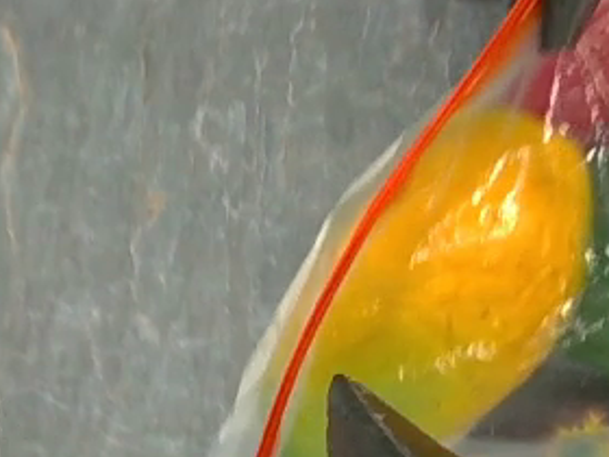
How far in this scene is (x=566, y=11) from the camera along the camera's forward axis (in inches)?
7.01

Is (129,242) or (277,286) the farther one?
(129,242)

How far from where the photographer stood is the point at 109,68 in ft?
1.864

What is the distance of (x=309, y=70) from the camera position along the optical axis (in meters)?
0.488

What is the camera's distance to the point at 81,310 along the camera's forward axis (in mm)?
547

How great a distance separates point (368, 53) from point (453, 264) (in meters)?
0.288

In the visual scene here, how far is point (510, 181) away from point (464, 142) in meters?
0.014

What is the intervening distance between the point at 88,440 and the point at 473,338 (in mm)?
386

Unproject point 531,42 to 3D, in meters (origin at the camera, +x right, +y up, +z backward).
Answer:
(0.045, 0.038, -0.187)

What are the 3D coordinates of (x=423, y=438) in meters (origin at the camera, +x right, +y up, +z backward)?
(0.017, -0.030, -0.124)

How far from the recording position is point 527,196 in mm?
204

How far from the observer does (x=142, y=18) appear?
22.03 inches

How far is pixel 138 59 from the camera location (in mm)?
555

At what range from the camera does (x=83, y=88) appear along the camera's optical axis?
22.74 inches

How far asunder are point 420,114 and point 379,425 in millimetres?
340

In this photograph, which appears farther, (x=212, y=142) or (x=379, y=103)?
(x=212, y=142)

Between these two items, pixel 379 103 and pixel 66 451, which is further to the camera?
pixel 66 451

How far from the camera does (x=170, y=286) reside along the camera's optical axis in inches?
20.24

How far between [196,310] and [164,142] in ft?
0.359

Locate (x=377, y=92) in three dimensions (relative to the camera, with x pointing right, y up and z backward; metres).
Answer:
(0.036, 0.071, -0.466)

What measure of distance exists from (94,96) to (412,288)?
0.417 metres
